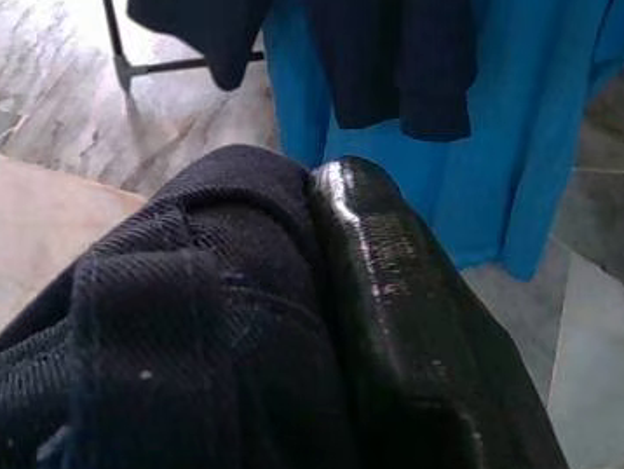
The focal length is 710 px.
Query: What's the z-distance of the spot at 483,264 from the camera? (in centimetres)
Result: 98.9 cm.
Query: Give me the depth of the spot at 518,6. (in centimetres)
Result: 62.3 cm.
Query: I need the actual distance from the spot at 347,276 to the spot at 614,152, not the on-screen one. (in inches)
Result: 43.7 in.
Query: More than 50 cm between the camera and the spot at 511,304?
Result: Yes.
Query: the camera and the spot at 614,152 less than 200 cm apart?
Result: Yes.
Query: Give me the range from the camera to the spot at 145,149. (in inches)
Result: 44.6 in.
